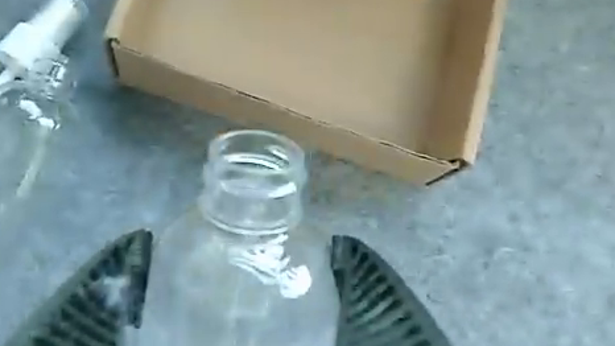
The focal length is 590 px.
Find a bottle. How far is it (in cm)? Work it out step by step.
Location: (268, 258)
Endpoints: (147, 293), (337, 293)
Apparent span = 337 - 147 = 190 px
Actual span ≈ 3.5 cm
Distance = focal length · actual span / apparent span = 590 · 3.5 / 190 = 10.9 cm
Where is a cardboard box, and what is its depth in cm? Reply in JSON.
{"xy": [294, 36], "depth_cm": 28.8}
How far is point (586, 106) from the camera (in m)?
0.298
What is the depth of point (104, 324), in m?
0.095
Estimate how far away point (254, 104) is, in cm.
24.1
